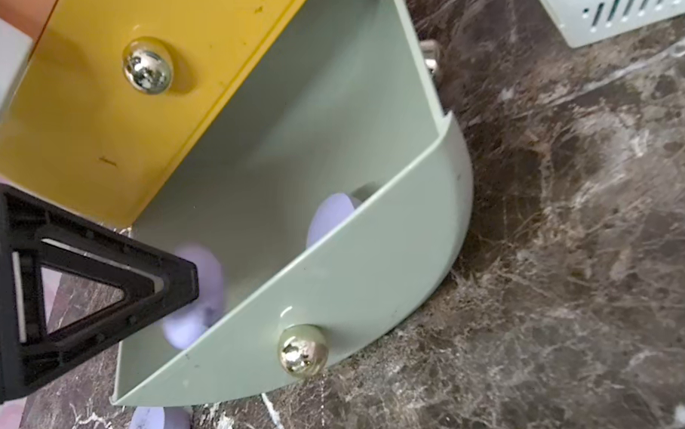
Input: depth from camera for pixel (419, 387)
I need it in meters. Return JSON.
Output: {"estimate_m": 0.235}
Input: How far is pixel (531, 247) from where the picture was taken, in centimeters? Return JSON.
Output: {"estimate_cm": 22.3}
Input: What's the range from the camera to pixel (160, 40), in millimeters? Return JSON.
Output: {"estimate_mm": 243}
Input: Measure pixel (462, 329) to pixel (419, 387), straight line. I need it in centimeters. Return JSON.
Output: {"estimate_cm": 3.4}
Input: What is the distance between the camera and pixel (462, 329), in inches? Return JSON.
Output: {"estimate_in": 9.1}
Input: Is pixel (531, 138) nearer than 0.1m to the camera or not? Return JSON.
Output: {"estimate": false}
